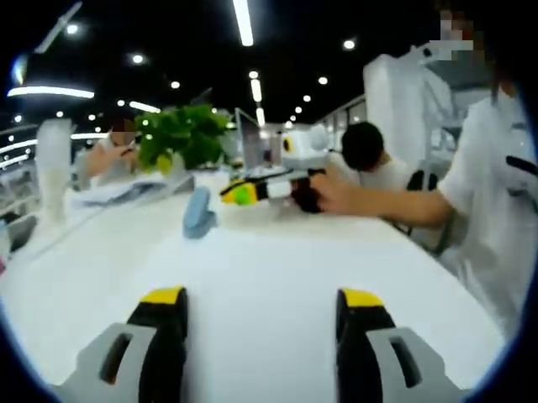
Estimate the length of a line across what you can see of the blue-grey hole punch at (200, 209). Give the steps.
Physical size ≈ 6.2 cm
Edges: (200, 187), (200, 238)
Size in pixels = 238 − 187 = 51 px
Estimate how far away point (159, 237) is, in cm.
20.1
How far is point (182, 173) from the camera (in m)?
0.473
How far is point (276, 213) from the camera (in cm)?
30.4
